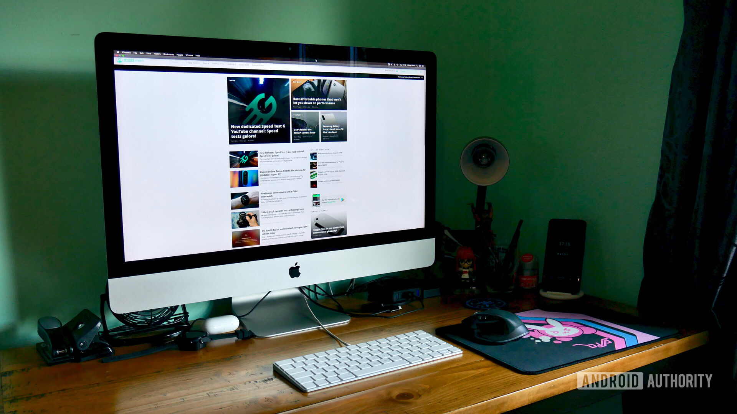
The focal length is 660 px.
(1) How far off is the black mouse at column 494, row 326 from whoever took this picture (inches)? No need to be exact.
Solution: Approximately 46 inches.
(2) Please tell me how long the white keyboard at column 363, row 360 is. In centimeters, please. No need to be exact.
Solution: Approximately 30 centimeters.
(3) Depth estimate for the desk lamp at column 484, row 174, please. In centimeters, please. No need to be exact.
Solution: Approximately 150 centimeters.
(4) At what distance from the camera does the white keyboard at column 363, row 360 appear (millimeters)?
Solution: Approximately 1058 millimeters.
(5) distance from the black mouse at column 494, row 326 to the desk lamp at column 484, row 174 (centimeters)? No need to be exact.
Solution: Approximately 44 centimeters.
